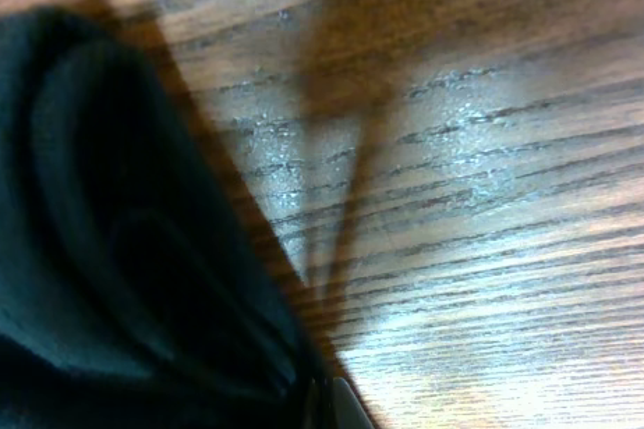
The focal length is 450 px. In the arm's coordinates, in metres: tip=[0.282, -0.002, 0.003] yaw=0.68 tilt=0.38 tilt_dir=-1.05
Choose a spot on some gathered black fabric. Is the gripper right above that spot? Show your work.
Gathered black fabric: at (96, 360)
Where the gripper would land: (320, 355)
Gap right in the image: about -0.038 m
Gap up in the image: about 0.022 m
Image right, in the arm's axes = (cos(yaw), sin(yaw)) = (cos(0.68), sin(0.68)) = (0.778, 0.629)
Image up, in the arm's axes = (-sin(yaw), cos(yaw)) = (-0.629, 0.778)
Move = gap right * image right + gap up * image up = -0.038 * (0.778, 0.629) + 0.022 * (-0.629, 0.778) = (-0.043, -0.007) m
New position = tip + move = (0.282, -0.002) + (-0.043, -0.007) = (0.239, -0.009) m
Length of the move = sqrt((-0.043)^2 + (-0.007)^2) = 0.044 m
Lined up (within 0.02 m)? 0.044 >= 0.02, so no
